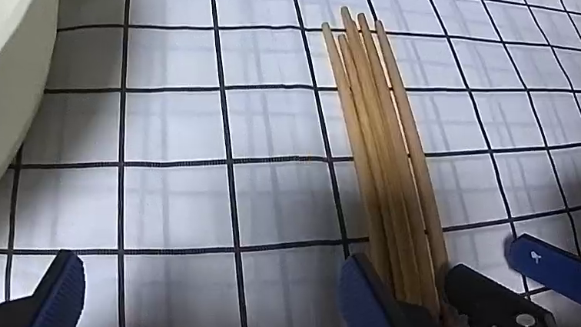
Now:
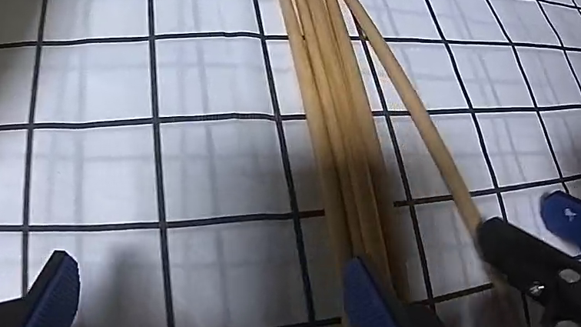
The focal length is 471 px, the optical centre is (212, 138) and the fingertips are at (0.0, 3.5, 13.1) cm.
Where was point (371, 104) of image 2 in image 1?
[406, 147]
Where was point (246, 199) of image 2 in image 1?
[305, 228]
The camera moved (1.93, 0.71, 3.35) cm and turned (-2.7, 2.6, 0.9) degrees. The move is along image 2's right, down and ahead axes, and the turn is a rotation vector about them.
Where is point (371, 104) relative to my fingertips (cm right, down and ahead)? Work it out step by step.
In image 1: (406, 147)
Lens distortion: too large to triangulate
Depth by eye ≈ 18.8 cm
Right of the camera ≈ 6.6 cm
Down from the camera ≈ -1.4 cm
From the fingertips = (right, down, depth) - fingertips = (6.6, -1.4, 18.8) - (0.0, 3.5, 13.1) = (6.6, -4.9, 5.7) cm
Between the fingers? no
